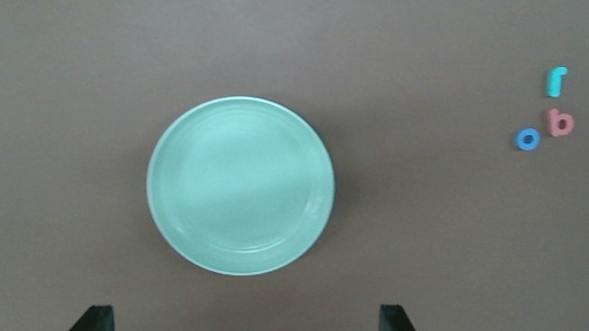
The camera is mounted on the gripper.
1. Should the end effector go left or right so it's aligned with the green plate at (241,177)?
The answer is left.
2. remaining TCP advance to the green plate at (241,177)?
Close to 33 cm.
